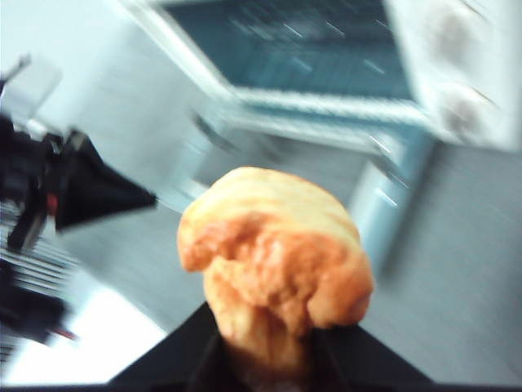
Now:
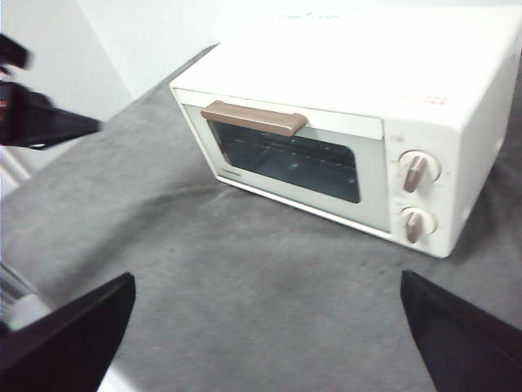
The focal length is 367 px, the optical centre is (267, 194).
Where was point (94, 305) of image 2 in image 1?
on the gripper
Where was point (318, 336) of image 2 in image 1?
hidden
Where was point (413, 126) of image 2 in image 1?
out of view
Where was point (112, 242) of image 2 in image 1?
hidden
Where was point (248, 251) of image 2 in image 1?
hidden
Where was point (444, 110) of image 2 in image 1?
out of view
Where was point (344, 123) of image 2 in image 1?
out of view
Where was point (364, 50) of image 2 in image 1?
out of view
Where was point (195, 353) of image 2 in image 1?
hidden
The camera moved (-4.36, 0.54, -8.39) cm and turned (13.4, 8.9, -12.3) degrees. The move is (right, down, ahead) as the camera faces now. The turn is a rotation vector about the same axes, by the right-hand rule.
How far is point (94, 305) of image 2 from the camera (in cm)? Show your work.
Same point in image 1: it moves with the camera, so can't triangulate
Depth by eye ≈ 9.8 cm
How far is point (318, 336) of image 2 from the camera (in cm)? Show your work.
Same point in image 1: hidden, so can't triangulate
Depth by eye ≈ 40.5 cm
